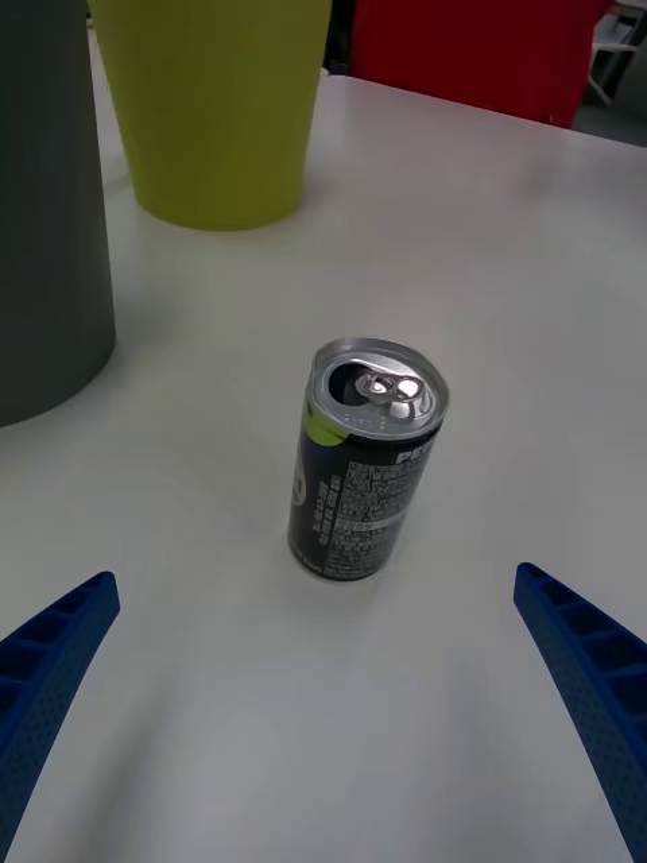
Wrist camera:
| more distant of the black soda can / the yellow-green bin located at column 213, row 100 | the yellow-green bin |
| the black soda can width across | 1.9 inches |
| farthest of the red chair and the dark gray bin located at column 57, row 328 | the red chair |
